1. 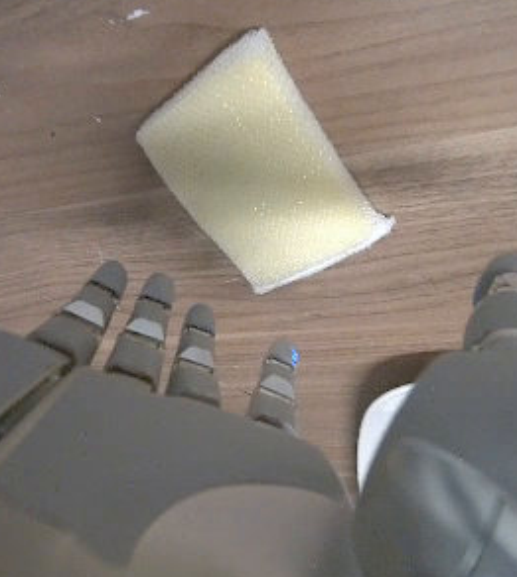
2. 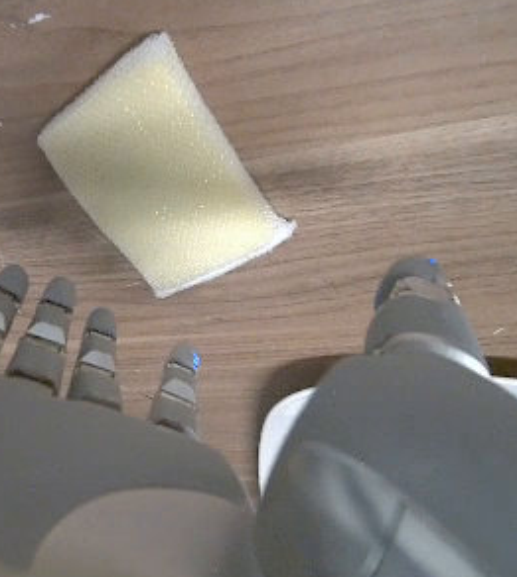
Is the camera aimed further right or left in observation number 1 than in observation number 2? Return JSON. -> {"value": "left"}
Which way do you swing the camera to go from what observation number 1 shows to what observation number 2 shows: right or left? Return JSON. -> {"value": "right"}
